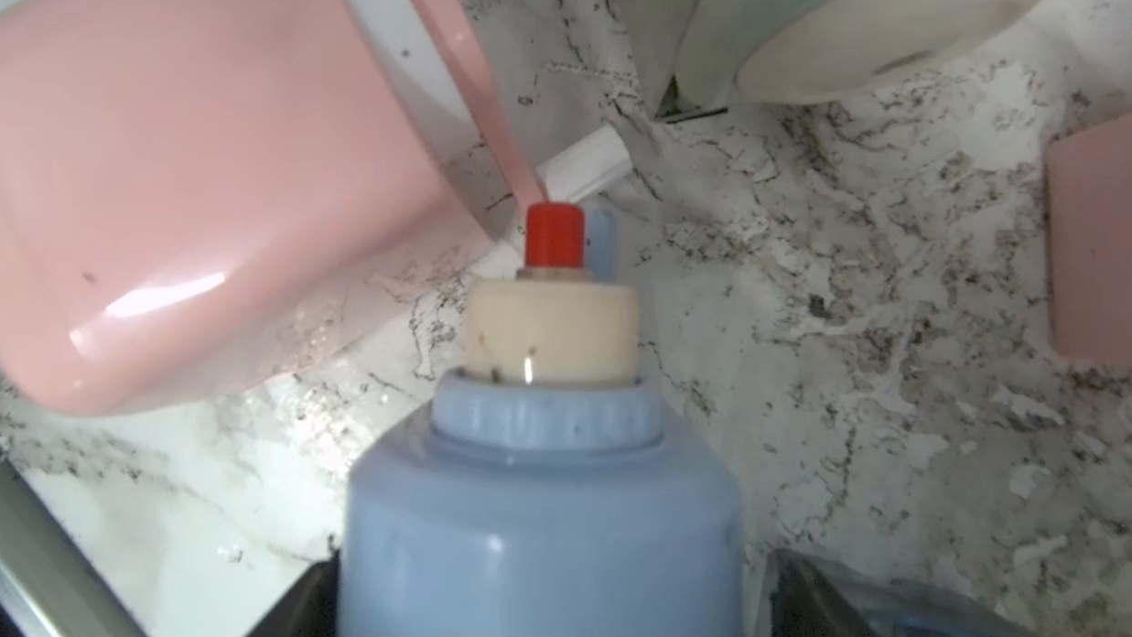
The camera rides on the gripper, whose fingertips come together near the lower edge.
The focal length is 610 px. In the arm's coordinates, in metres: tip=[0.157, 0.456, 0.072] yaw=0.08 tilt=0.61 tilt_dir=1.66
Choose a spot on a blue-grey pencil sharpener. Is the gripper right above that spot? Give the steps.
Blue-grey pencil sharpener: pixel (544, 576)
Going straight down, the gripper lands at: (566, 603)
Error right in the picture ≈ -0.003 m
Error up in the picture ≈ 0.015 m
Picture right, in the arm's axes = (cos(yaw), sin(yaw)) = (cos(0.08), sin(0.08)) = (0.997, 0.080)
Picture up, in the arm's axes = (-sin(yaw), cos(yaw)) = (-0.080, 0.997)
Move = error right × picture right + error up × picture up = -0.003 × (0.997, 0.080) + 0.015 × (-0.080, 0.997) = (-0.004, 0.015) m
New position = tip + move = (0.157, 0.456) + (-0.004, 0.015) = (0.153, 0.471) m
Distance to move = √((-0.004)² + 0.015²) = 0.016 m
Lined up (within 0.02 m)? 0.016 < 0.02, so yes
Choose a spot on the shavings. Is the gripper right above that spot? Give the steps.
Shavings: pixel (818, 307)
Going straight down, the gripper lands at: (566, 603)
Error right in the picture ≈ 0.063 m
Error up in the picture ≈ 0.047 m
Picture right, in the arm's axes = (cos(yaw), sin(yaw)) = (cos(0.08), sin(0.08)) = (0.997, 0.080)
Picture up, in the arm's axes = (-sin(yaw), cos(yaw)) = (-0.080, 0.997)
Move = error right × picture right + error up × picture up = 0.063 × (0.997, 0.080) + 0.047 × (-0.080, 0.997) = (0.059, 0.052) m
New position = tip + move = (0.157, 0.456) + (0.059, 0.052) = (0.216, 0.508) m
Distance to move = √(0.059² + 0.052²) = 0.079 m
Lined up (within 0.02 m)? 0.079 ≥ 0.02, so no
